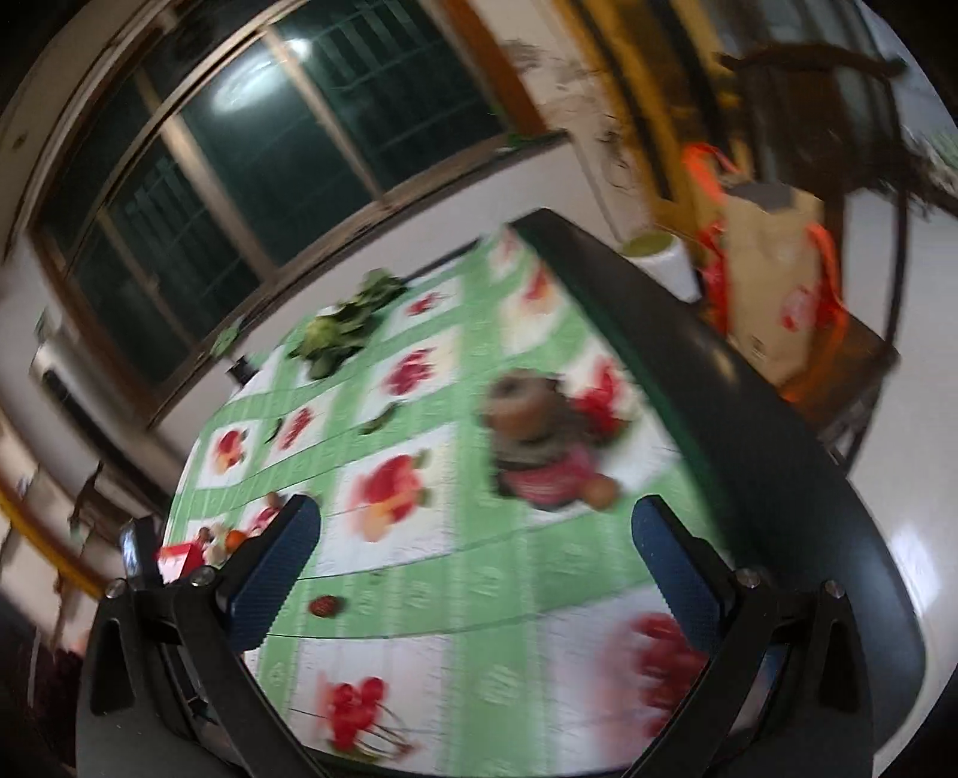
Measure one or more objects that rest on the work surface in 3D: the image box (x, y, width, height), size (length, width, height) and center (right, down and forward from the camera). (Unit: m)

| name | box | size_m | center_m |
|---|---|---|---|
| brown clay figurine | [483, 369, 136, 141] | [0.059, 0.032, 0.086] | [0.037, 0.035, 0.195] |

